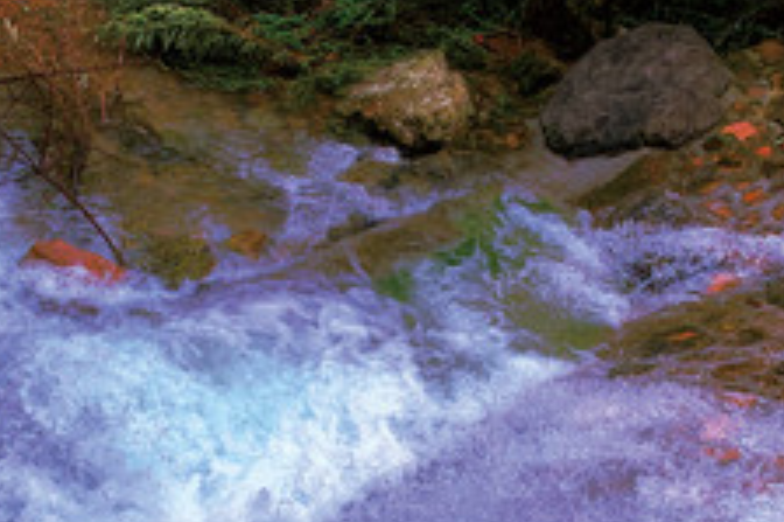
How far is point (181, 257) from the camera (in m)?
5.414
